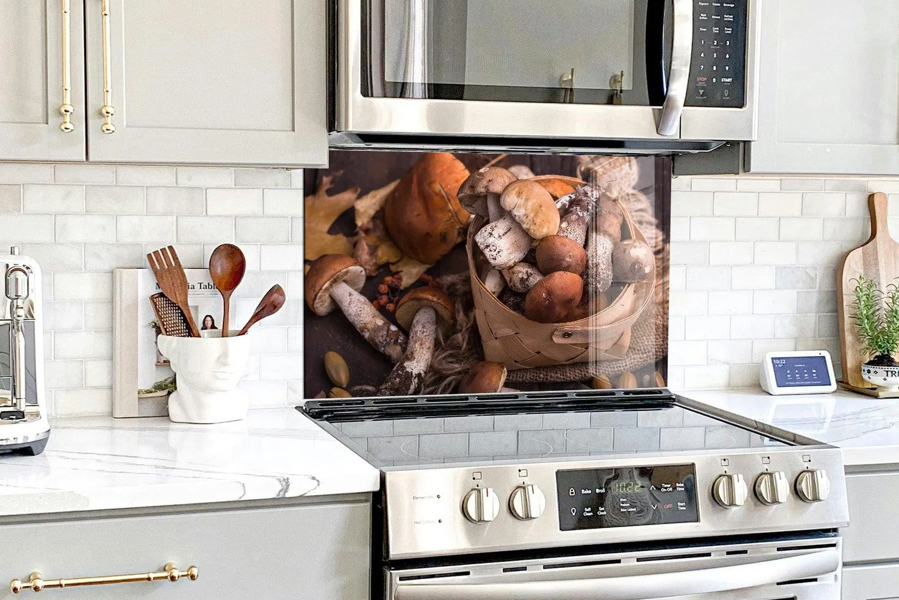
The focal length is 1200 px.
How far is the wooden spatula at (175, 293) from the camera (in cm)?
229.9
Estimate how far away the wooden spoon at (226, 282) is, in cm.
229.9
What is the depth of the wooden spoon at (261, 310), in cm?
230.3
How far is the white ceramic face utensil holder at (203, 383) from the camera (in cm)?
220.3
